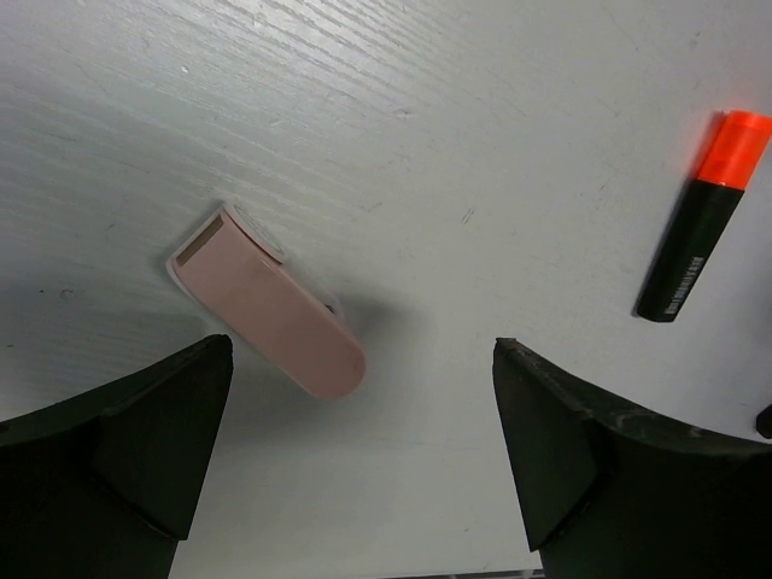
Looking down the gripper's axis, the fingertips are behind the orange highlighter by 3.5 inches.
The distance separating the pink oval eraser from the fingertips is 1.3 inches.
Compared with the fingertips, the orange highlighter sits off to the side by 6.3 inches to the right.
